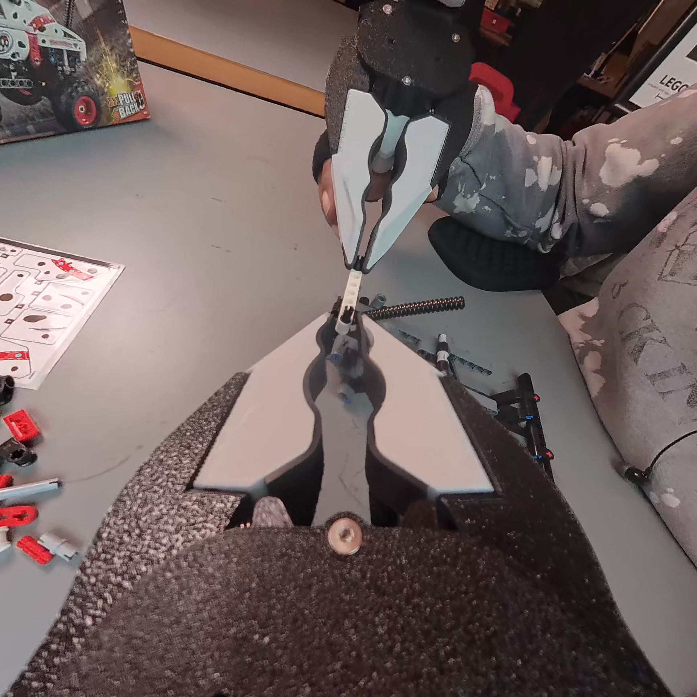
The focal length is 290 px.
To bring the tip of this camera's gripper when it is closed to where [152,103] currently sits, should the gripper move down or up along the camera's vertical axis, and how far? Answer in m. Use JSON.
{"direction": "up", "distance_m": 0.297}

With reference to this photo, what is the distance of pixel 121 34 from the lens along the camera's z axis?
28.4 cm

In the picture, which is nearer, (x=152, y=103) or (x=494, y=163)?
(x=494, y=163)

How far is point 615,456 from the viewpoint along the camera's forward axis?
255mm

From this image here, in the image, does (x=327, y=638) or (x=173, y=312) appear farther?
(x=173, y=312)

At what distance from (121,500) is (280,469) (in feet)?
0.109

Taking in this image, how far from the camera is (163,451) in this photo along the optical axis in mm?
71

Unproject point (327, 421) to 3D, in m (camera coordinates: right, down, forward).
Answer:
(-0.014, 0.050, 0.200)

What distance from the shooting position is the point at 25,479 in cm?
14.0

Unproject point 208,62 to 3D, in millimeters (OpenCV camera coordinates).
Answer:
(-209, -428, 438)

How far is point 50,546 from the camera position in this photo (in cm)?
12.6

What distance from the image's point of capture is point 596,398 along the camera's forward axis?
0.282 metres

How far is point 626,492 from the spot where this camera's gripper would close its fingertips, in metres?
0.272

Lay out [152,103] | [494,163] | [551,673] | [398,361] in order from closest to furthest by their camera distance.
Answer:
[551,673]
[398,361]
[494,163]
[152,103]

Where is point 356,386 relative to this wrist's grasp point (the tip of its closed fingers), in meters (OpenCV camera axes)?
(0.006, 0.041, 0.057)

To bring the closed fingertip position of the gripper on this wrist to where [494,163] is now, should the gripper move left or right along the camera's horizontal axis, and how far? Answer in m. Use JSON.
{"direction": "right", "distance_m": 0.151}

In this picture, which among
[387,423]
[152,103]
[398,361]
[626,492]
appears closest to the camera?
[387,423]

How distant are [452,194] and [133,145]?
0.349 metres

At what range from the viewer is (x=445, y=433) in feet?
0.250

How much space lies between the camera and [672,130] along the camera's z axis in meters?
0.273

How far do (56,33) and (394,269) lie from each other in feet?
1.165

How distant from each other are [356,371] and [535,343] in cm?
23.3

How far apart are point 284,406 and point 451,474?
47 mm

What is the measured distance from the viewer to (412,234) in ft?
1.220

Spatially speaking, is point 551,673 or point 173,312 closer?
point 551,673

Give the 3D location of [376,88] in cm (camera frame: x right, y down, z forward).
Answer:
(1.7, -15.8, 17.7)

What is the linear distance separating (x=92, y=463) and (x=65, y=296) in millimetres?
120
